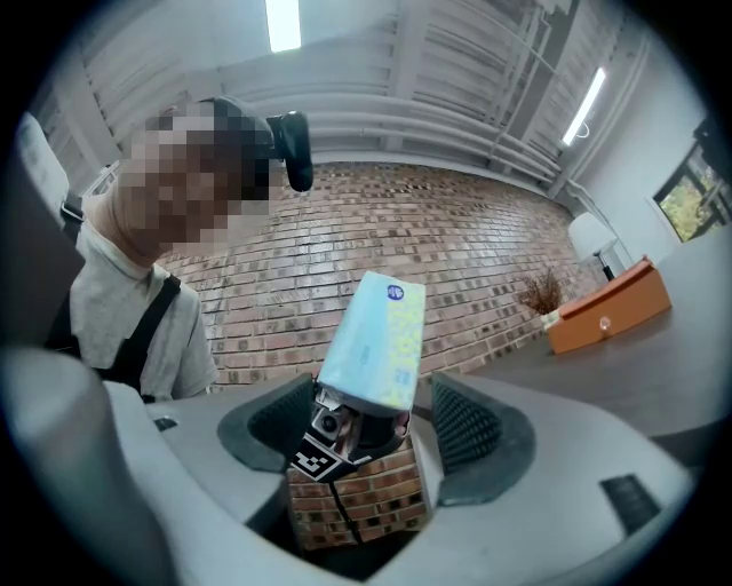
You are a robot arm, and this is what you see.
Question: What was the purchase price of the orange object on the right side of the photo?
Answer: The price of that object cannot be determined from the photo.

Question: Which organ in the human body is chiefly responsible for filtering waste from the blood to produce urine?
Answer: The kidney.

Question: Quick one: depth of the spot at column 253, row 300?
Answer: 631 millimeters

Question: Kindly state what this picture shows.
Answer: The picture shows a fisheye view of a light blue package between dark gripper pads, with a person on the left and a brick wall in the background.

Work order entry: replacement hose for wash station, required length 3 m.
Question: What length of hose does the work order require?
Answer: 3 m

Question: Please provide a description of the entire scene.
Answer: A light blue package with a patterned yellow-green side appears between two dark, textured gripper pads, with a small camera-like device and a black-and-white marker just below it. A person with a blurred face, wearing a light shirt and dark straps, is on the left, while an orange box-like object, a dried plant and a white lamp are on the right. Behind them are a brick wall and a white ceiling with bright light fixtures.

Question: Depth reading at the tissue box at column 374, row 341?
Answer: 139 millimeters

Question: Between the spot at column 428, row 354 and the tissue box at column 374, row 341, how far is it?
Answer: 549 millimeters

